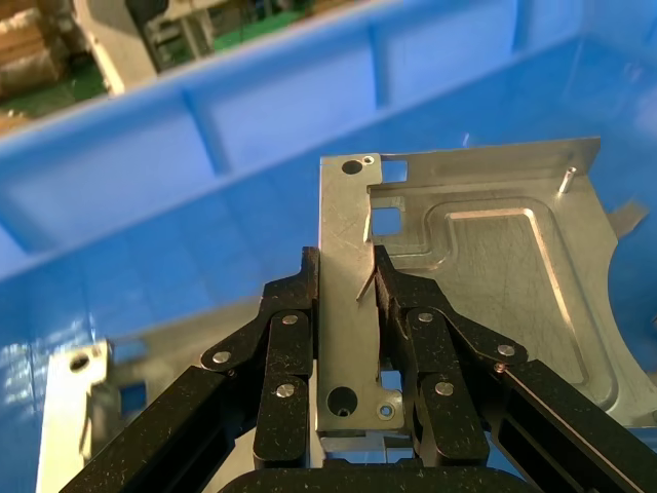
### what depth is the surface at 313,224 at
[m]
about 0.302 metres

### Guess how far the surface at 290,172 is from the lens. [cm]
about 33.8 centimetres

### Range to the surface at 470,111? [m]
about 0.348 metres

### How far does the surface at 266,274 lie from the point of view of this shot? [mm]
about 282 millimetres

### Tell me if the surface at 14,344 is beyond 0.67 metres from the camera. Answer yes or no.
no

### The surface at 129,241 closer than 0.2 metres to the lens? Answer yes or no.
no

